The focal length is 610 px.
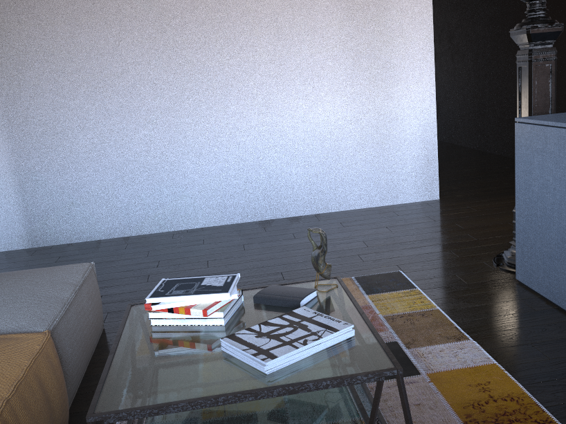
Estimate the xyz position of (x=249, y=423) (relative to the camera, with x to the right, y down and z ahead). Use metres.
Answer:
(-0.09, 0.59, 1.71)

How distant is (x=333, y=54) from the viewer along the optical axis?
16.0 feet

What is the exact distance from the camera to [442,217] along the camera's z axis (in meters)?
4.60

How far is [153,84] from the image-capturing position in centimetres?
478

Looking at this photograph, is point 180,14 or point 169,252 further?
point 180,14

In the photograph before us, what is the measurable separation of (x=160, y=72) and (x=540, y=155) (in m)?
3.03

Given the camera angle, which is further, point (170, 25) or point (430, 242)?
point (170, 25)

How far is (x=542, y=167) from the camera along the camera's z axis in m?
2.75

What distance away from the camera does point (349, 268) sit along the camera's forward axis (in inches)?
142

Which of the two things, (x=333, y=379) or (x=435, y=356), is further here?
(x=435, y=356)

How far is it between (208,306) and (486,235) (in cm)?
266

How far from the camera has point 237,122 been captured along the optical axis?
491cm

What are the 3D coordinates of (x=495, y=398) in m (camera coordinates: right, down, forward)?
(0.72, 0.63, 2.05)

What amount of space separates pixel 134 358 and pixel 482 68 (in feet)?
22.4

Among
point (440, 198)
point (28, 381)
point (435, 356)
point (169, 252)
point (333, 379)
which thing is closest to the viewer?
point (333, 379)

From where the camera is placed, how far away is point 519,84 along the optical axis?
3230 millimetres

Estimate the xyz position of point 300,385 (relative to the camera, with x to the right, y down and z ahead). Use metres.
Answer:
(0.04, 0.42, 1.46)

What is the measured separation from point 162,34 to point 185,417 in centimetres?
357

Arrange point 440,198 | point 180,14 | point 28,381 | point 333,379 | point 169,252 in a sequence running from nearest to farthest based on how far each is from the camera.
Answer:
point 333,379 < point 28,381 < point 169,252 < point 180,14 < point 440,198

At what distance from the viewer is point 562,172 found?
8.48ft

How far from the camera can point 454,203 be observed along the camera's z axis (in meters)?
5.04

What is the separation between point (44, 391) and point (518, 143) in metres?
2.32

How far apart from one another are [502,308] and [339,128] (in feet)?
8.31
